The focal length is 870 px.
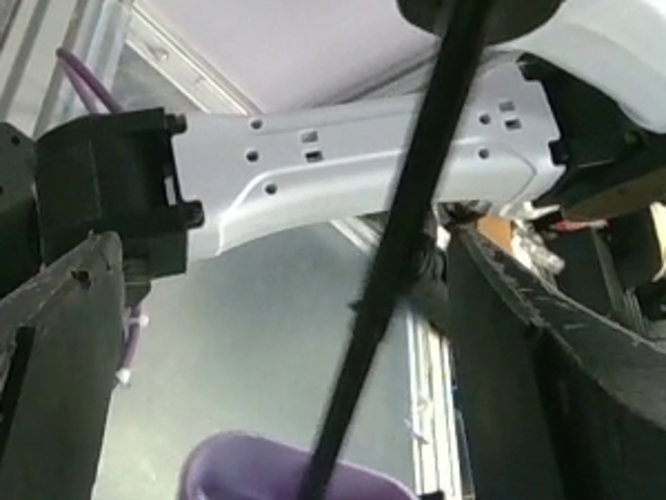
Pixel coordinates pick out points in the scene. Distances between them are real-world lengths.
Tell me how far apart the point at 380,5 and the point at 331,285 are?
0.860 feet

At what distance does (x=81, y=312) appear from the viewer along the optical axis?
116 mm

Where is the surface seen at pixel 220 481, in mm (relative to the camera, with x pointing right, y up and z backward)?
(-24, -49, -194)

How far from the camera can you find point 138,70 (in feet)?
2.219

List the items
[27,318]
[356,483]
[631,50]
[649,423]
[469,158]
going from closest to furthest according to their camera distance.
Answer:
[649,423] → [27,318] → [356,483] → [631,50] → [469,158]

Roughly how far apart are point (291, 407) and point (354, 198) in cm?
31.1

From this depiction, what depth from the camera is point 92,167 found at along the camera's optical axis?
1.307 ft

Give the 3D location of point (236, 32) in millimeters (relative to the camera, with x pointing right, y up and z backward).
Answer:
(-84, 189, -737)

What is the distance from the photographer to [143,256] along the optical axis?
40.2 centimetres

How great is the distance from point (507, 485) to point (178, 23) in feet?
2.214

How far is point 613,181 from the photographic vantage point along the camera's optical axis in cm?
42.7

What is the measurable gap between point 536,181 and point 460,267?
12.06 inches

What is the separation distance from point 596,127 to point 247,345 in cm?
34.9

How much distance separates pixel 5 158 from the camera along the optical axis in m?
0.513

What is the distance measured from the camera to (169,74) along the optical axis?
2.325 feet

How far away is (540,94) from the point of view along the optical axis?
1.409ft

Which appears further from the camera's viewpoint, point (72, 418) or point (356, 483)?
point (356, 483)

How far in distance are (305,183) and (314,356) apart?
1.180 ft

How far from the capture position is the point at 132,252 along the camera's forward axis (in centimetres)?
39.9

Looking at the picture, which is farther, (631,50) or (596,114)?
(596,114)

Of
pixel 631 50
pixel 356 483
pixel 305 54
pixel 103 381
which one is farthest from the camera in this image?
pixel 305 54

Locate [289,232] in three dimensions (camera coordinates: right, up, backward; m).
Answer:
(-0.039, 0.017, -0.789)

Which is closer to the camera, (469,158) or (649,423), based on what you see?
(649,423)
